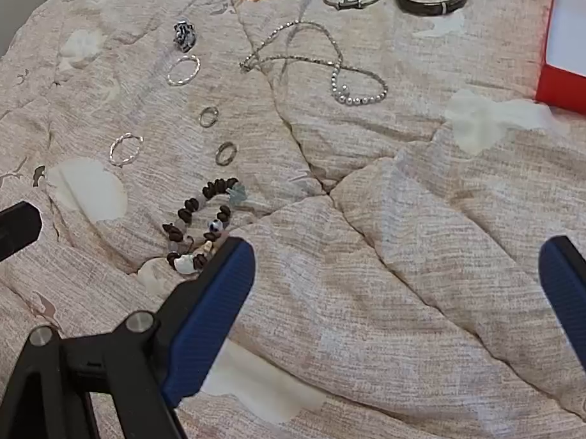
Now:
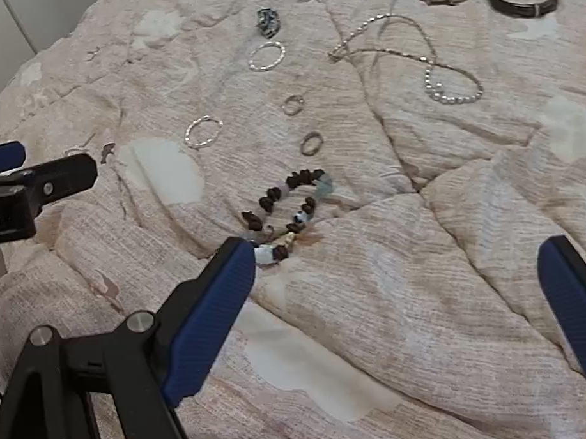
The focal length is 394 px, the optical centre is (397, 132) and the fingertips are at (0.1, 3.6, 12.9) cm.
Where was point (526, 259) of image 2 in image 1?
[433, 251]
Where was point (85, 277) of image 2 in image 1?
[25, 299]
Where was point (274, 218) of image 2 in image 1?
[193, 228]
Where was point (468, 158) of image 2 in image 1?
[373, 157]
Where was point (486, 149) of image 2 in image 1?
[391, 147]
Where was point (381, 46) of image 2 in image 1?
[290, 53]
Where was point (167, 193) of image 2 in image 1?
[94, 211]
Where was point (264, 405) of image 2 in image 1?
[196, 411]
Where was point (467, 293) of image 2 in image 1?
[377, 288]
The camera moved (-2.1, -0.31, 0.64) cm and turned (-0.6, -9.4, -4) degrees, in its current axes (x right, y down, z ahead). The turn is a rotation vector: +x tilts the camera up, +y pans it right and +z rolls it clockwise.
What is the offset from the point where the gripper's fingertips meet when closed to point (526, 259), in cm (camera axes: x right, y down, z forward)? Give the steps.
Match in image 1: (433, 251)
Lens distortion: too large to triangulate
Depth by eye ≈ 19.9 cm
Right of the camera ≈ 7.1 cm
Down from the camera ≈ 7.0 cm
Offset = (right, down, depth) − fingertips = (7.1, 7.0, 19.9) − (0.1, 3.6, 12.9) = (7.0, 3.4, 7.0) cm
Would the fingertips close on that exact spot? no
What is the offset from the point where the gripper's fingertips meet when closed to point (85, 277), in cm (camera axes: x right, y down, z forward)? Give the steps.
Match in image 1: (25, 299)
Lens distortion: too large to triangulate
Depth by eye ≈ 19.1 cm
Right of the camera ≈ -21.2 cm
Down from the camera ≈ 9.9 cm
Offset = (right, down, depth) − fingertips = (-21.2, 9.9, 19.1) − (0.1, 3.6, 12.9) = (-21.3, 6.3, 6.2) cm
Would the fingertips close on that exact spot? no
